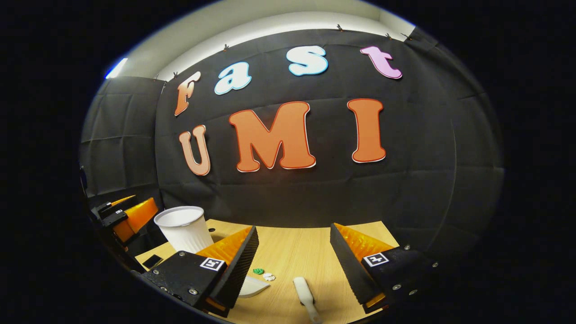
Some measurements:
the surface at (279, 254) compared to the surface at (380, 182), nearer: the surface at (279, 254)
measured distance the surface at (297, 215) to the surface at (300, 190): 14.5 cm
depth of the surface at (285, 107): 54.1 cm
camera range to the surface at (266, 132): 57.5 cm
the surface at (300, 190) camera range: 60.2 cm
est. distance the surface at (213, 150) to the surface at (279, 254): 61.2 cm
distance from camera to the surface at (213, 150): 64.6 cm
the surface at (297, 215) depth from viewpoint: 63.0 cm
